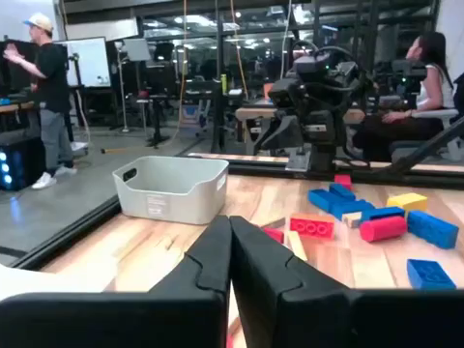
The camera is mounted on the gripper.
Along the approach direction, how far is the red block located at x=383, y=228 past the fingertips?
28 centimeters from the fingertips.
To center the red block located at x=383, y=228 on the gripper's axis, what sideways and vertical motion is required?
Move the gripper 24 centimeters right and 15 centimeters down.
